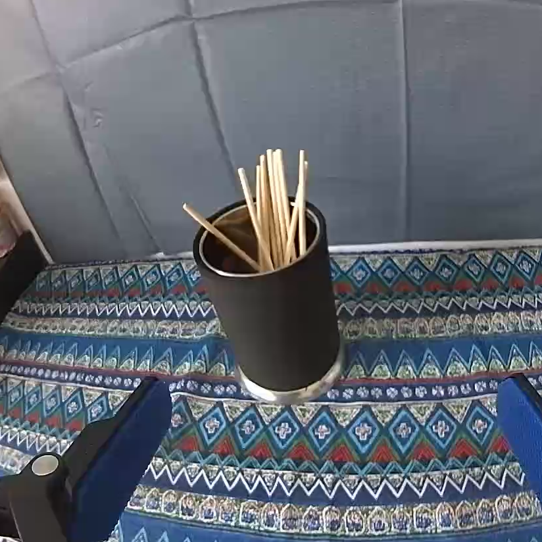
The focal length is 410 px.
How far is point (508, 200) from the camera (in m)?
0.477
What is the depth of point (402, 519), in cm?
28.8
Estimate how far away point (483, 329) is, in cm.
43.3
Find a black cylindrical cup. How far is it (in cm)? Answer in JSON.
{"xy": [276, 316], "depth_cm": 31.5}
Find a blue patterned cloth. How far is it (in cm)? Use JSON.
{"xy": [364, 533], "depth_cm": 28.2}
